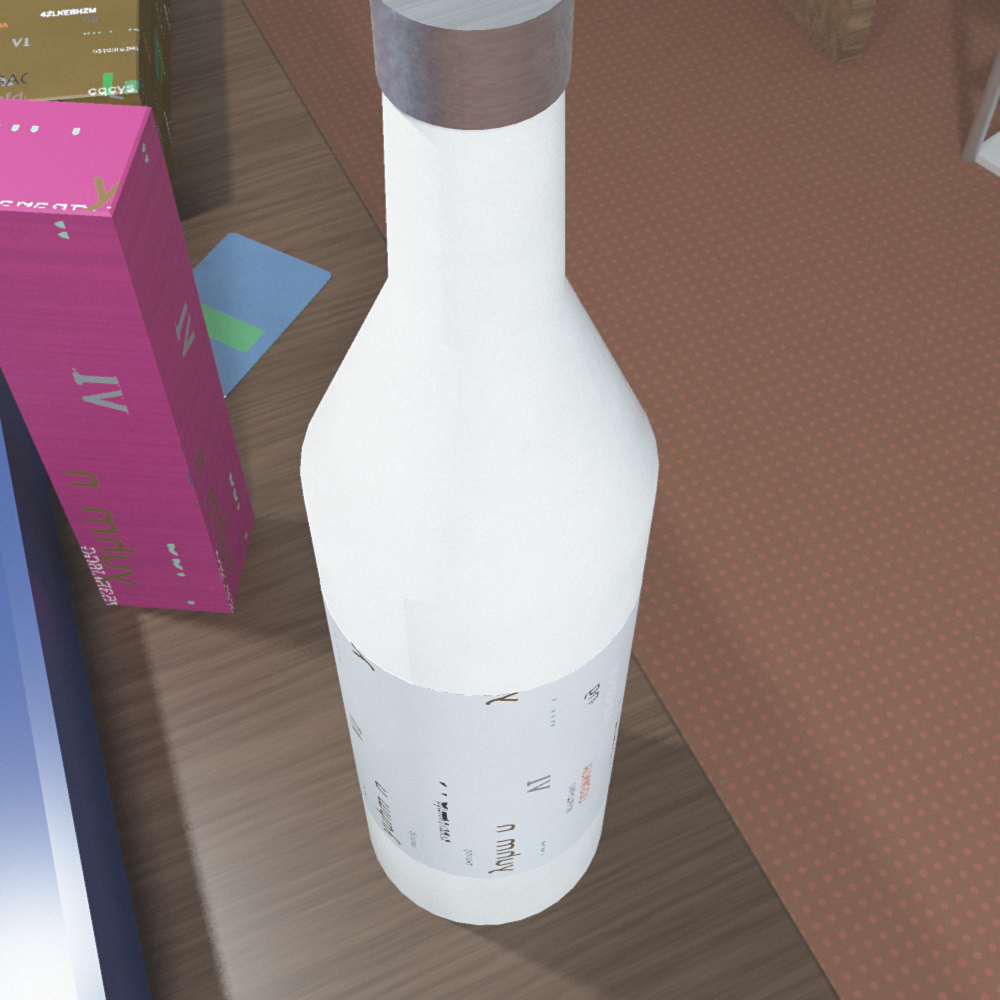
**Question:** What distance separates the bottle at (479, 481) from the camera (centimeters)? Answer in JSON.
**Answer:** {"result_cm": 25.2}

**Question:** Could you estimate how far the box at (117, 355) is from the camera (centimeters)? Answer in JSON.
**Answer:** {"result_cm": 37.2}

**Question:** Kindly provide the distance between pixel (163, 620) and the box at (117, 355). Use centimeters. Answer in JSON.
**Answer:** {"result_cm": 13.7}

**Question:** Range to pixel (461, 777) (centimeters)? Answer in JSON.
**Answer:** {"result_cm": 33.1}

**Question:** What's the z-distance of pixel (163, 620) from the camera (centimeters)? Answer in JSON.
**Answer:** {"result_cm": 48.0}

